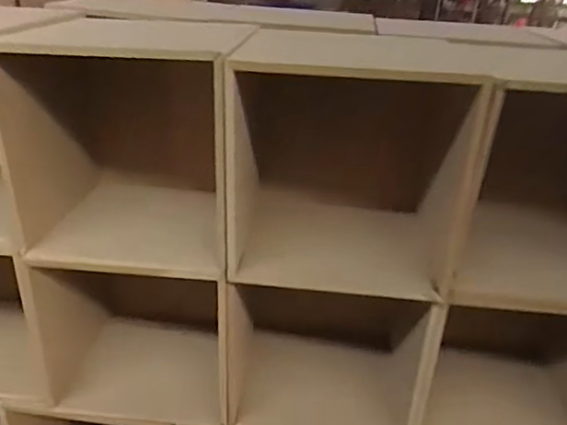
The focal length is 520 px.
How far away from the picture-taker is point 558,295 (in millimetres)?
280

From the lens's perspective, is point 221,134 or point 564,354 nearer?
point 221,134

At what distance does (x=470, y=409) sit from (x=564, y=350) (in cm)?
14.0

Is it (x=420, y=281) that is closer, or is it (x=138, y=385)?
(x=420, y=281)

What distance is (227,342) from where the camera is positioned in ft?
0.96

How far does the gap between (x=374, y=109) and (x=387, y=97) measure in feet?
0.04

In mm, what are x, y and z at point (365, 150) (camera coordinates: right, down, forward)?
(57, -43, 360)

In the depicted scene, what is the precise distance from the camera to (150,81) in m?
0.35

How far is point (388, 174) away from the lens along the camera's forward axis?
13.68 inches

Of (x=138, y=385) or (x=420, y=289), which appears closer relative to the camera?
(x=420, y=289)

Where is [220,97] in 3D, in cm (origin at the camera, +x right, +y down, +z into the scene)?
(-2.8, -5.0, 22.9)

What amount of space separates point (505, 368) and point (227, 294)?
0.26m

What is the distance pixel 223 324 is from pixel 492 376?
0.27m

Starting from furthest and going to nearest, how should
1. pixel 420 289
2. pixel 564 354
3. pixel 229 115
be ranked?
1. pixel 564 354
2. pixel 420 289
3. pixel 229 115

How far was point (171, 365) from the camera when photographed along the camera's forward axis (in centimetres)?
37.7

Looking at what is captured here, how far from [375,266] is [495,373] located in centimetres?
22.0

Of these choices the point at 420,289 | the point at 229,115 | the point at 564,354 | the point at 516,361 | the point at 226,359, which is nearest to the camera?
the point at 229,115

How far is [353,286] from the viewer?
10.63 inches

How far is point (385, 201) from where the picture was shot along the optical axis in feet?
1.15

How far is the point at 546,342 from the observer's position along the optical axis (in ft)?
1.21

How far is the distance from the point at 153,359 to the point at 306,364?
4.48 inches

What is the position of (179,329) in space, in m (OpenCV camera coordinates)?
(-0.077, 0.087, 0.388)

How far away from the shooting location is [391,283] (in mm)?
271
